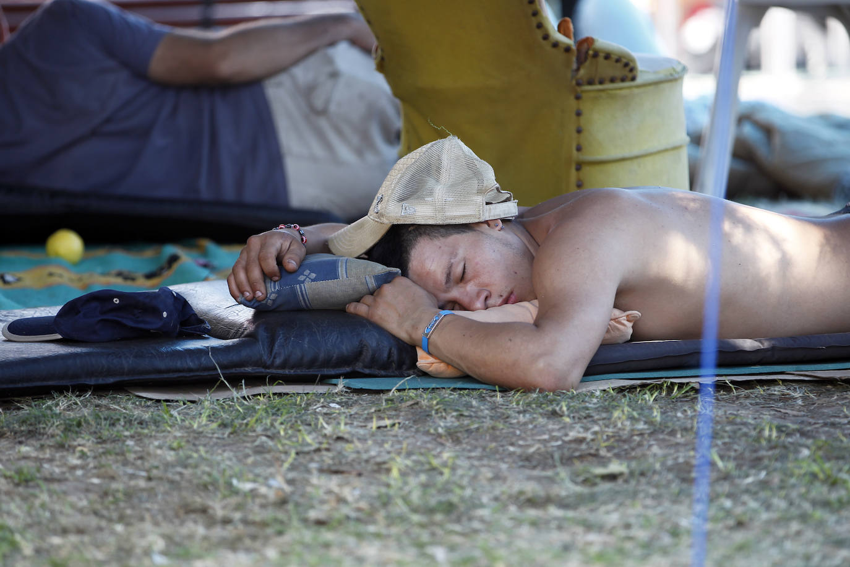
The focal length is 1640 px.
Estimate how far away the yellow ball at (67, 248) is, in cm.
840.6
